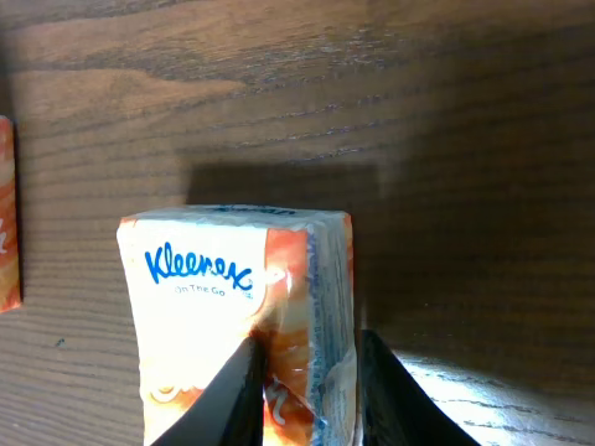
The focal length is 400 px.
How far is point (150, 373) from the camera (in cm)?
10.1
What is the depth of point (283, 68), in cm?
10.1
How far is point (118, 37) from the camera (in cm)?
11.9
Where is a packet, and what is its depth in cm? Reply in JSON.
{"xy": [239, 268], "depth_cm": 8.6}
